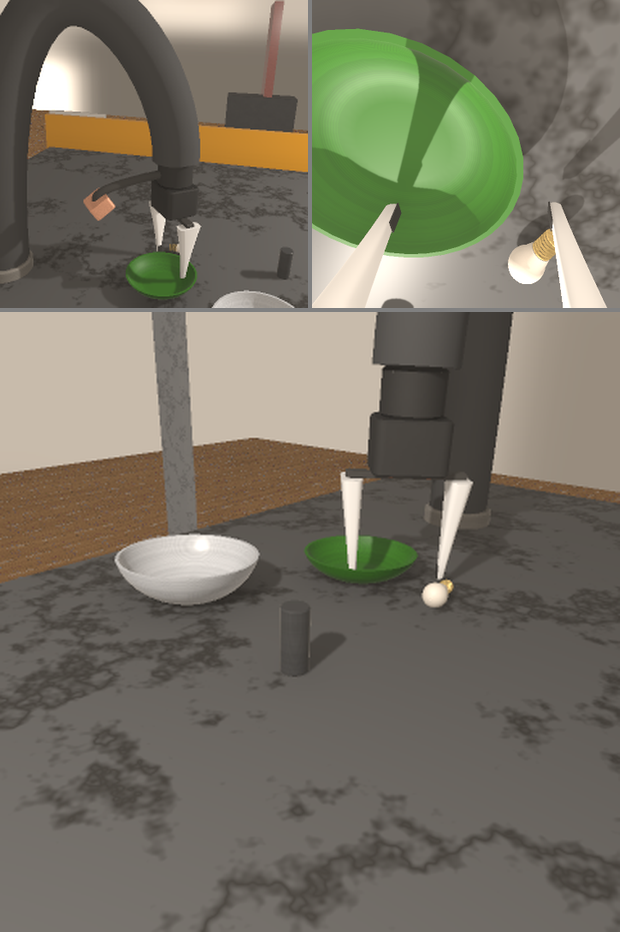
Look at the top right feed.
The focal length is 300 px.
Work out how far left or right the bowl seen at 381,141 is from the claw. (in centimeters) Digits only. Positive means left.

4.4

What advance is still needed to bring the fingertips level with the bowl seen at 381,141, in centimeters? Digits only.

0.8

